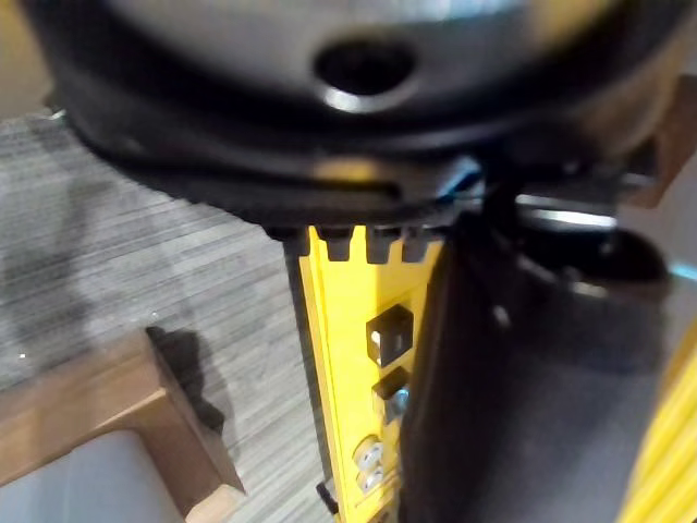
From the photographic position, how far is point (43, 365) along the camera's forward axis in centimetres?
58.7

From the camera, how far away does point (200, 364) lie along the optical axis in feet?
2.671

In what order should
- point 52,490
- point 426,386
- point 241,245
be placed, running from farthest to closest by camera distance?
1. point 241,245
2. point 52,490
3. point 426,386

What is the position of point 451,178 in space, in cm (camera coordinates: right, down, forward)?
(1.4, -1.6, 5.2)

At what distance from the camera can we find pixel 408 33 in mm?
38

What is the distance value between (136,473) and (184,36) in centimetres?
54.9

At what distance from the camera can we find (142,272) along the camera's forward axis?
65.7cm

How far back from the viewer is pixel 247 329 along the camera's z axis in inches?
33.90

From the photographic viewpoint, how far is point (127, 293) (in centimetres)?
65.7

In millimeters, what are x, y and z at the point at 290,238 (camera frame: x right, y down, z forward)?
(-24, -13, 104)

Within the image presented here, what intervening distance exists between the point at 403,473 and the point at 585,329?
0.058 metres

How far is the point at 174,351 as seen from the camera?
75.7 centimetres

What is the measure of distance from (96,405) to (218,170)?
648mm

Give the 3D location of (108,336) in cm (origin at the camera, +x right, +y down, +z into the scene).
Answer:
(-49.7, 10.9, 63.3)

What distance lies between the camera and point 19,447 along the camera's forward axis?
465 mm

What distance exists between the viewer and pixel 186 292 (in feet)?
2.376

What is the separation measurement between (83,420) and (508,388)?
0.664m

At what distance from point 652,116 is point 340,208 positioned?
49 mm

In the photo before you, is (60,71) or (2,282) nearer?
(60,71)

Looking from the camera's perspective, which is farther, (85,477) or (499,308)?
(85,477)

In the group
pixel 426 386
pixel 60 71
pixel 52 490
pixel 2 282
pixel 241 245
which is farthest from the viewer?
pixel 241 245

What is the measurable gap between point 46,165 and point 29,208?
0.076m

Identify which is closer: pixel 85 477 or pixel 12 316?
pixel 85 477
